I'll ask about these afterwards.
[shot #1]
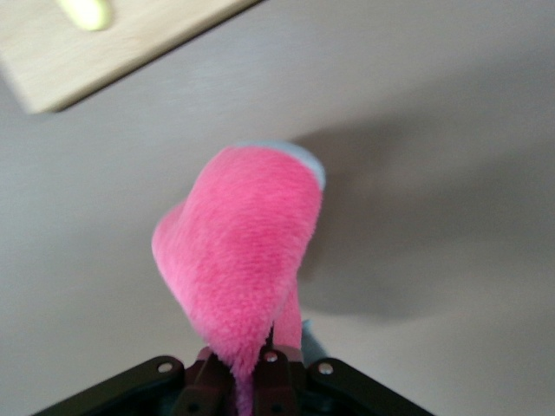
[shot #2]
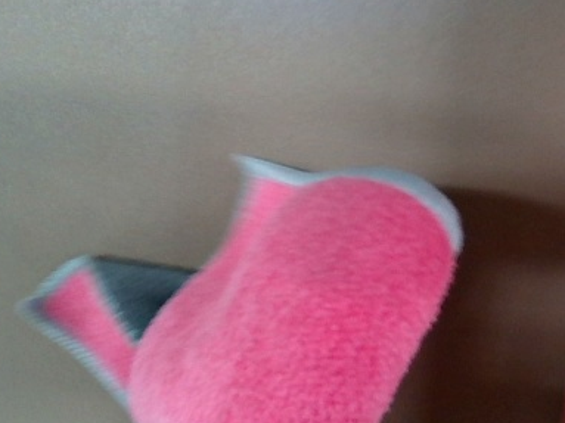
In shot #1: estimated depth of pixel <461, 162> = 24 cm
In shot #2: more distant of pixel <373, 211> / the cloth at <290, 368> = pixel <373, 211>
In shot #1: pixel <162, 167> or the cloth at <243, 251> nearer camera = the cloth at <243, 251>
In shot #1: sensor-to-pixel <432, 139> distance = 23 cm
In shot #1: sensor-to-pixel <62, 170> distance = 28 cm
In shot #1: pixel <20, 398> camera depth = 39 cm
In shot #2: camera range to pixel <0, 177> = 23 cm
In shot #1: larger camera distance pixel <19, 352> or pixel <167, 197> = pixel <19, 352>
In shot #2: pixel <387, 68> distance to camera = 19 cm
